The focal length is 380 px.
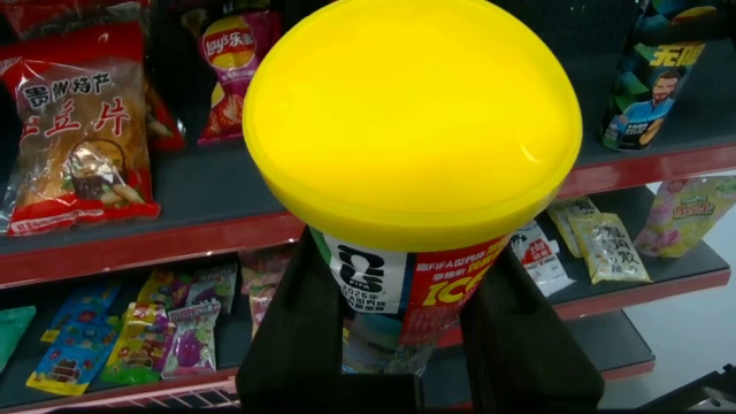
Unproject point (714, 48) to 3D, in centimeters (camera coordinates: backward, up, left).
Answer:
(-70.8, 32.3, -66.5)

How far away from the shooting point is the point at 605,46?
0.71m

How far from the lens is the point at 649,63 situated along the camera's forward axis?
0.43 meters

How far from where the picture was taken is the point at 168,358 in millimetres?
737

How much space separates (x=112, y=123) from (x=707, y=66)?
0.96m

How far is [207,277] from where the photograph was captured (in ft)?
2.86

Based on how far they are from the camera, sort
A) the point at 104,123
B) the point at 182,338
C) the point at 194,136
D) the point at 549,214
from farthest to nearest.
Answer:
the point at 549,214
the point at 182,338
the point at 194,136
the point at 104,123

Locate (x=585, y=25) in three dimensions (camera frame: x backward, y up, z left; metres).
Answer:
(-0.674, 0.350, -0.400)

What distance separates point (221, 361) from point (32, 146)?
0.49m

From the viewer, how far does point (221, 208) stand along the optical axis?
1.491ft

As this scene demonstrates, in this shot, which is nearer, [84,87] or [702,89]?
[84,87]

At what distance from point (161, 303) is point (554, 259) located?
0.89 metres

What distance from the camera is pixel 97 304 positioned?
82.2 cm

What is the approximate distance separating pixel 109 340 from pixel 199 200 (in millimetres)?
525

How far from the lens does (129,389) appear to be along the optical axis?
2.326ft

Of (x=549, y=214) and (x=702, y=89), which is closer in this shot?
(x=702, y=89)

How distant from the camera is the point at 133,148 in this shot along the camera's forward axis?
18.36 inches
